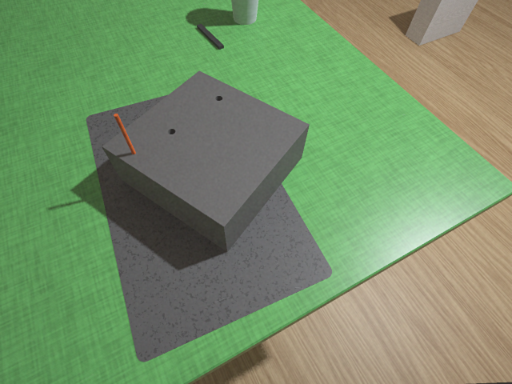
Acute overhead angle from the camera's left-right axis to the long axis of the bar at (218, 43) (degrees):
55
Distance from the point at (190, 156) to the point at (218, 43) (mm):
350
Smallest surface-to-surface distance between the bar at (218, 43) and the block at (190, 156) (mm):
165
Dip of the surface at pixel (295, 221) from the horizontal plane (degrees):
0
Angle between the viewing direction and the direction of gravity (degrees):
33
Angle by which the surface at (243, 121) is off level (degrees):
0
